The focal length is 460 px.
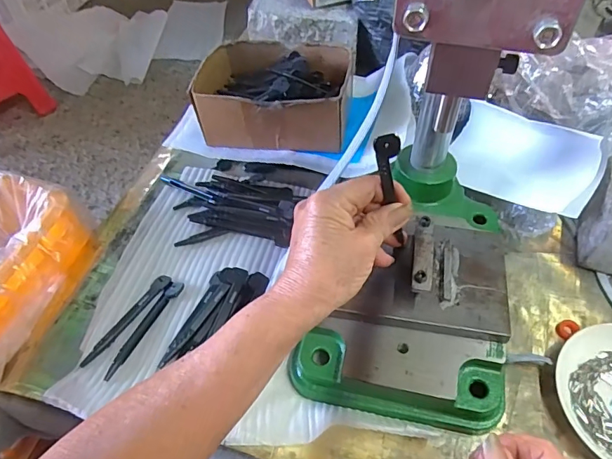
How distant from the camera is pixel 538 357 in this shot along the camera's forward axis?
360mm

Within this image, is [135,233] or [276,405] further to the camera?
[135,233]

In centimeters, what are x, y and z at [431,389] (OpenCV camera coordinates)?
(8.9, 11.4, 31.7)

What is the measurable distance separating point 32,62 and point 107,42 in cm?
23.4

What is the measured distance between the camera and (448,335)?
0.335 meters

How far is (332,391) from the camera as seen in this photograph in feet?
1.128

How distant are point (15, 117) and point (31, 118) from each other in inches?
1.65

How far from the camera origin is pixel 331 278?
0.284 meters

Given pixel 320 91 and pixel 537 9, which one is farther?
pixel 320 91

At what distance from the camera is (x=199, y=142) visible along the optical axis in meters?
0.532

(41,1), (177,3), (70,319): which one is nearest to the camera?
(70,319)

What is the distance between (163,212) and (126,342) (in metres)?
0.144

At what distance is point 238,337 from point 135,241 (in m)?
0.223

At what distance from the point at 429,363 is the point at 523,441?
89 millimetres

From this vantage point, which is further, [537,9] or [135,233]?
[135,233]

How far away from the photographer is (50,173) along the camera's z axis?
1231 millimetres

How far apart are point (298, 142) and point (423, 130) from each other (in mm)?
153

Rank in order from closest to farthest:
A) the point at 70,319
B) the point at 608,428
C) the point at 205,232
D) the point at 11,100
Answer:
the point at 608,428
the point at 70,319
the point at 205,232
the point at 11,100

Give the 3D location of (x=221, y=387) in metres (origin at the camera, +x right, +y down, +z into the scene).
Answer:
(-0.049, 0.092, 0.267)

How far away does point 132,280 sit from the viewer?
42.0 cm

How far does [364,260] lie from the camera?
0.294 meters

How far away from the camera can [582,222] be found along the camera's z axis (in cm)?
43.7

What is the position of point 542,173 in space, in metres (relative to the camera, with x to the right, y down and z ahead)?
(0.224, -0.053, 0.424)
